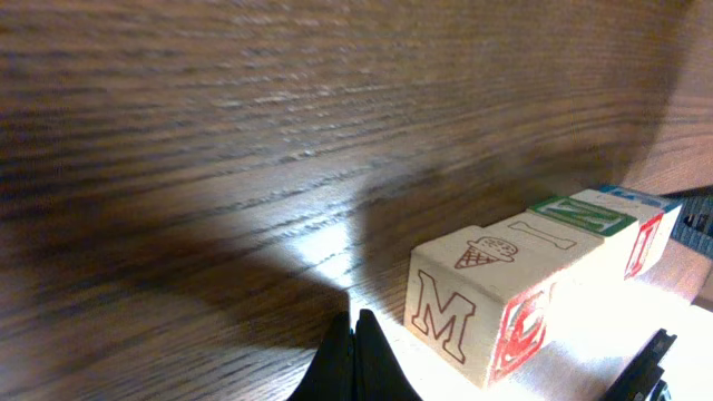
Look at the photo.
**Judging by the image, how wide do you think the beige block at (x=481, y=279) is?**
about 1.6 inches

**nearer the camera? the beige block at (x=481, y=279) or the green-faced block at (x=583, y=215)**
the beige block

